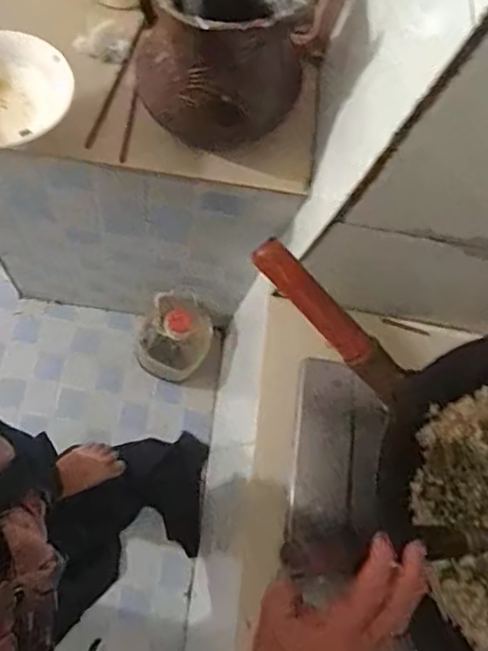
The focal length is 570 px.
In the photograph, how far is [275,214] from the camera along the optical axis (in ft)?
2.74

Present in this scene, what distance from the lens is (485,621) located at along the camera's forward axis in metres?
0.67

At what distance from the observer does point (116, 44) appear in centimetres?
70.4

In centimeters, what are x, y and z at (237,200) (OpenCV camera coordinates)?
(-0.9, -17.5, 78.3)

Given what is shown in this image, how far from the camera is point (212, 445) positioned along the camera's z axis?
136.7cm

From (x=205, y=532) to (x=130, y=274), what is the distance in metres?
0.58

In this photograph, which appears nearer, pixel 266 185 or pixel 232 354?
pixel 266 185

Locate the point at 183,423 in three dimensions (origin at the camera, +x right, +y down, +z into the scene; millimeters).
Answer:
(-143, 214, 1372)

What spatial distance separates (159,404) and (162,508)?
215 mm

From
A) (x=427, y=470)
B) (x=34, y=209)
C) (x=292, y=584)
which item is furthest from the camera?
(x=34, y=209)

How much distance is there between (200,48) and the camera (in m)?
0.54

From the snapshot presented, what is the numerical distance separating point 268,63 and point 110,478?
1.00m

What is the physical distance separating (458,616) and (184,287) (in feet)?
2.27

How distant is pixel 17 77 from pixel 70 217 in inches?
10.89

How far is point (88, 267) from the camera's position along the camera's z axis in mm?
1153

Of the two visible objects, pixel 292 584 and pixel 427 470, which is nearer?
pixel 292 584

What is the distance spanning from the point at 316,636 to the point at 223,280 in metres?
0.72

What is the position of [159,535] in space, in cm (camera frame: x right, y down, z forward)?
(-18.9, 43.9, 133.4)

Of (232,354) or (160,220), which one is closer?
(160,220)

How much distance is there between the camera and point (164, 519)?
52.77 inches

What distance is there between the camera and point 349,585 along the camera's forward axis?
483 mm

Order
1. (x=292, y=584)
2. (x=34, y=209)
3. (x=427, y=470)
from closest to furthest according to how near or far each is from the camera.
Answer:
(x=292, y=584)
(x=427, y=470)
(x=34, y=209)

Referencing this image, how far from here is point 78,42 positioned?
700mm
